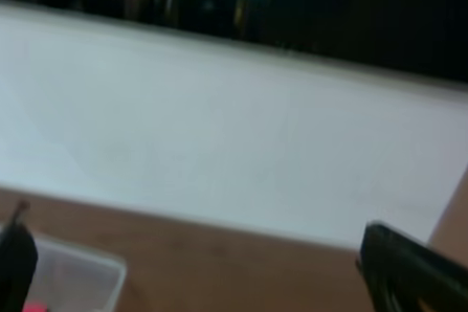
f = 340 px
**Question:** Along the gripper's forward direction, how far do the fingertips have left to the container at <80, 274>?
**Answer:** 274 mm

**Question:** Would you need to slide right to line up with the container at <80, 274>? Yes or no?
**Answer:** no

